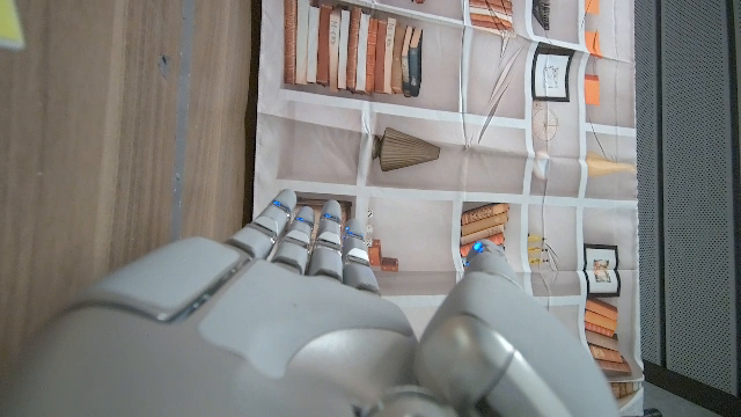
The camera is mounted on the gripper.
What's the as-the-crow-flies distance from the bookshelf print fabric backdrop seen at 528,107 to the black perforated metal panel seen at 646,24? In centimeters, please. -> The vector from the bookshelf print fabric backdrop seen at 528,107 to the black perforated metal panel seen at 646,24 has a length of 108.4 cm.
